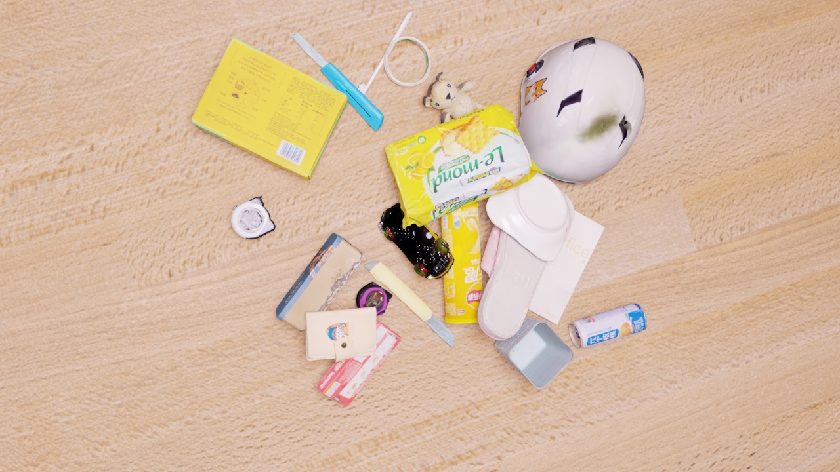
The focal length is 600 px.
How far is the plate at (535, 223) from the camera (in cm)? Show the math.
Edges: (488, 199), (558, 253)
Actual size ≈ 15.6 cm
Size in the image = sqrt((558 - 488)^2 + (253 - 199)^2) = 88 px
Depth = focal length * actual size / size in the image = 600 * 15.6 / 88 = 106.4 cm
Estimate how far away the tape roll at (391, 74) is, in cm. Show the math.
Edges: (406, 35), (406, 87)
Actual size ≈ 9.1 cm
Size in the image = 87 - 35 = 52 px
Depth = focal length * actual size / size in the image = 600 * 9.1 / 52 = 105.0 cm
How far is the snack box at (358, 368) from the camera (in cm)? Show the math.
Edges: (386, 326), (329, 398)
Actual size ≈ 15.7 cm
Size in the image = sqrt((386 - 329)^2 + (398 - 326)^2) = 92 px
Depth = focal length * actual size / size in the image = 600 * 15.7 / 92 = 102.4 cm
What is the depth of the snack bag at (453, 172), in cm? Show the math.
Edges: (397, 188), (520, 137)
Actual size ≈ 22.6 cm
Size in the image = sqrt((520 - 397)^2 + (188 - 137)^2) = 133 px
Depth = focal length * actual size / size in the image = 600 * 22.6 / 133 = 102.0 cm
